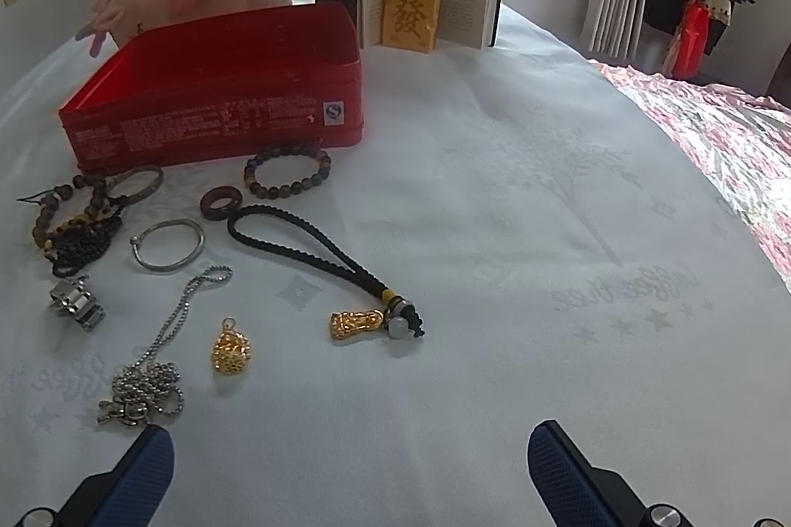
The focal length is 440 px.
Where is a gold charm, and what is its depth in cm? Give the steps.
Position in the image: (344, 324)
Opposite edges: (330, 327), (383, 322)
Span in pixels = √((383 - 330)² + (327 - 322)²) = 53 px
Physical span ≈ 2.6 cm
Depth = focal length · physical span / span in pixels = 440 · 2.6 / 53 = 21.6 cm
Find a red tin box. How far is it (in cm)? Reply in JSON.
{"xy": [269, 77], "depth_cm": 27.6}
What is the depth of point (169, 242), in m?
0.262
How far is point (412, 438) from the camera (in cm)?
17.8
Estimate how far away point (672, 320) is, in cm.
21.2
